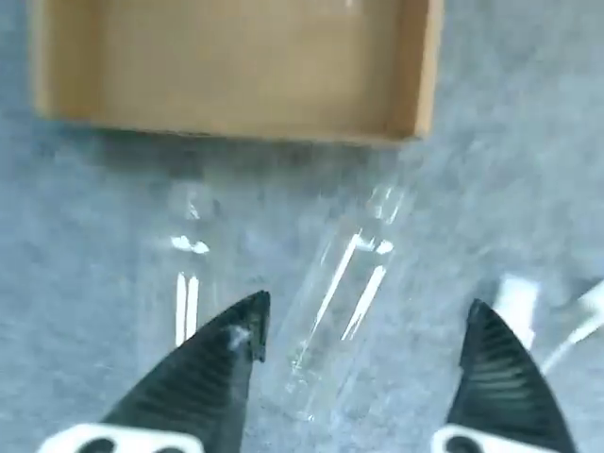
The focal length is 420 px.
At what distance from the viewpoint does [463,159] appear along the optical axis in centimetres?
21.2

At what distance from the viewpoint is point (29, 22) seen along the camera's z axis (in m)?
0.210

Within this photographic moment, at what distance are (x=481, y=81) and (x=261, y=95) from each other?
0.107 metres

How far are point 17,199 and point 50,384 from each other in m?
0.103

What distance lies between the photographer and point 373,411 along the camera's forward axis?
234 mm

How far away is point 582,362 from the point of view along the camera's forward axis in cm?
22.6

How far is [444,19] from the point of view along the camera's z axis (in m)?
0.205

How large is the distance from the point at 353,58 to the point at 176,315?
16.0cm

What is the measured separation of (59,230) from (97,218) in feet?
0.070

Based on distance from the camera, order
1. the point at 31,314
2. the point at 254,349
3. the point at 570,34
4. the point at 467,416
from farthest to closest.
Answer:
the point at 31,314, the point at 570,34, the point at 254,349, the point at 467,416

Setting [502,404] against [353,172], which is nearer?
[502,404]

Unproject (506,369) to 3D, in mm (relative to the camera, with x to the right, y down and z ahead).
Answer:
(42, 31, 93)

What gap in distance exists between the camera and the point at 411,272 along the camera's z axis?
221 millimetres

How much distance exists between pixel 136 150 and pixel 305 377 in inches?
5.83

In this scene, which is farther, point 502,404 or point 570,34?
point 570,34

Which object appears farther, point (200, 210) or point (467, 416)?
point (200, 210)

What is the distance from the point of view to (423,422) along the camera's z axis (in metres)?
0.234

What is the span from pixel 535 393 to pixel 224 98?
0.596ft

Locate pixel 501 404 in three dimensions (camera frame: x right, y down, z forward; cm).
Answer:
(3.7, 3.5, 8.4)

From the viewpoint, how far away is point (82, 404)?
236mm

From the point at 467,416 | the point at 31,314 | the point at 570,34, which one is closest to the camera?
the point at 467,416

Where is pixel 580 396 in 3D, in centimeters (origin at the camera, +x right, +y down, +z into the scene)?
(14.4, 9.2, 22.9)

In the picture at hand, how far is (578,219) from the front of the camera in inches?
8.43
